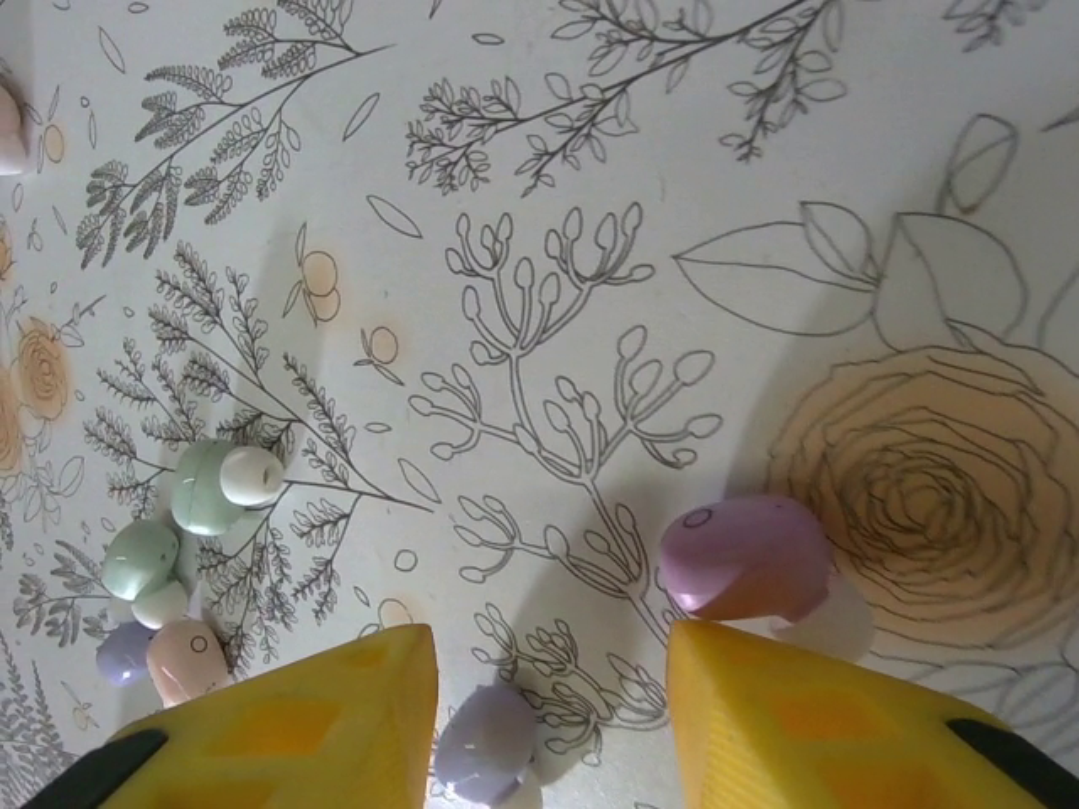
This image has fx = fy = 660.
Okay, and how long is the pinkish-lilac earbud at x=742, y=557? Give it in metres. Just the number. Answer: 0.03
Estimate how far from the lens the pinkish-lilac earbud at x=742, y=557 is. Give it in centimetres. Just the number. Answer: 8
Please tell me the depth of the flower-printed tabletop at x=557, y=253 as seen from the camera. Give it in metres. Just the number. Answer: 0.10
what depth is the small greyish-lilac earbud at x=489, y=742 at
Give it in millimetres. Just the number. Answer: 109
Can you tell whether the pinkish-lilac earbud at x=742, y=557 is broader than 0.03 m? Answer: No
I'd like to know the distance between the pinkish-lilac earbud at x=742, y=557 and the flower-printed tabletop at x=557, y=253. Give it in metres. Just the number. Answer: 0.05
